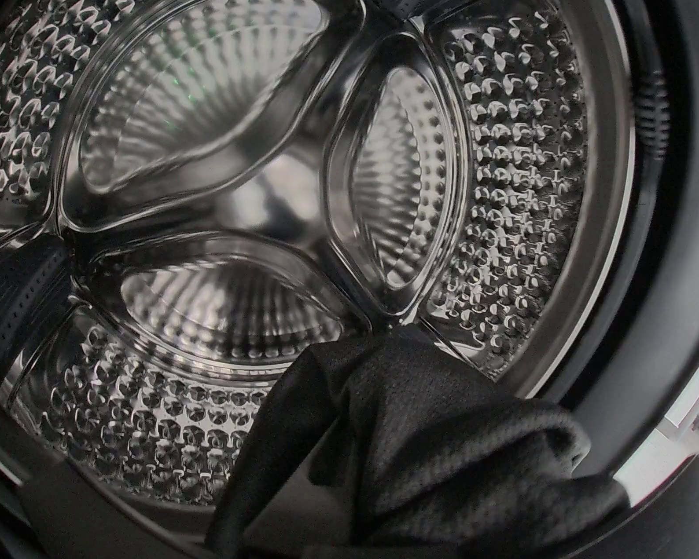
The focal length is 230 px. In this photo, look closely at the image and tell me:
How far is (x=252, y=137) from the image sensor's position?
0.577 feet

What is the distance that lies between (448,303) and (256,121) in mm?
327

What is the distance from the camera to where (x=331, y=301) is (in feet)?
0.970

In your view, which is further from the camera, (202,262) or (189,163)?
(202,262)

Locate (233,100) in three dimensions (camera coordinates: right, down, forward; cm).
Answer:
(-10.9, -15.9, 16.4)

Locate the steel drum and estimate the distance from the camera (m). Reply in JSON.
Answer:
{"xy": [221, 118], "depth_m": 0.166}

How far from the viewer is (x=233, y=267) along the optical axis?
0.235 meters

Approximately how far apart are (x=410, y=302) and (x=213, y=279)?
277 mm

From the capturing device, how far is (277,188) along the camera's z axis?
0.671ft

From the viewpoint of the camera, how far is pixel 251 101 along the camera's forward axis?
167mm

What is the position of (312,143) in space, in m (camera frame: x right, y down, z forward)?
(-0.037, -0.127, 0.195)

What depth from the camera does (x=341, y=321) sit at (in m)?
0.323

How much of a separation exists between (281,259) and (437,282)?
0.231m

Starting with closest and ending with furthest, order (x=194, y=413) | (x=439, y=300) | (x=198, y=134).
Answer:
(x=198, y=134) → (x=194, y=413) → (x=439, y=300)

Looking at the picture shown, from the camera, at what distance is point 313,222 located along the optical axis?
0.234 meters

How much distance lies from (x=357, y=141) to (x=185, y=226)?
0.623 ft

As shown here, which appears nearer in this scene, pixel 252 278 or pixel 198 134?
pixel 198 134

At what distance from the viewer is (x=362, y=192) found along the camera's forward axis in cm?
24.4
